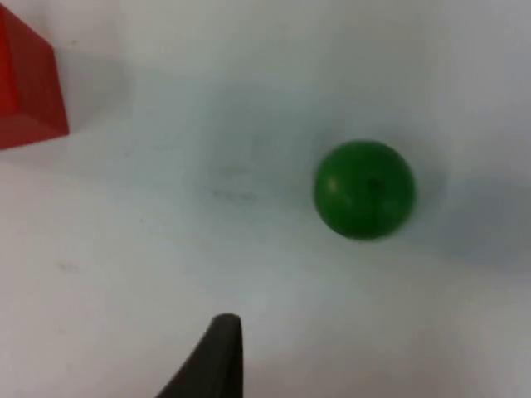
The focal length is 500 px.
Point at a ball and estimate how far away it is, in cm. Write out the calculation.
Location: (364, 189)
Edges: (313, 190), (416, 190)
Apparent size = 416 - 313 = 103 px
Actual size ≈ 4.5 cm
Distance = focal length * actual size / apparent size = 500 * 4.5 / 103 = 21.8 cm
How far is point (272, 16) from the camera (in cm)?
26.3
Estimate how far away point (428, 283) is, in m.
0.244
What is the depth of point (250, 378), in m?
0.243
